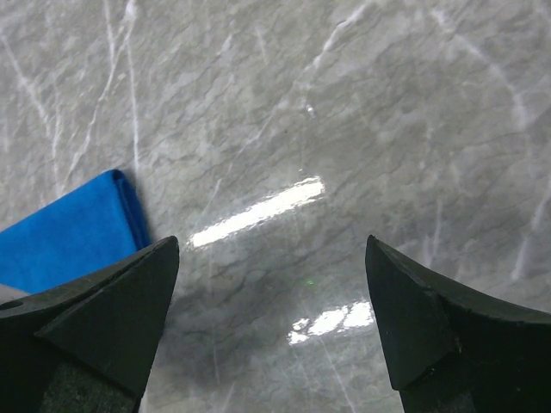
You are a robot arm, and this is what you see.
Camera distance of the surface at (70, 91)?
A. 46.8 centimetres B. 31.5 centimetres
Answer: B. 31.5 centimetres
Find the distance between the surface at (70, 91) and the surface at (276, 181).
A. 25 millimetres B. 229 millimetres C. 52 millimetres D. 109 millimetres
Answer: B. 229 millimetres
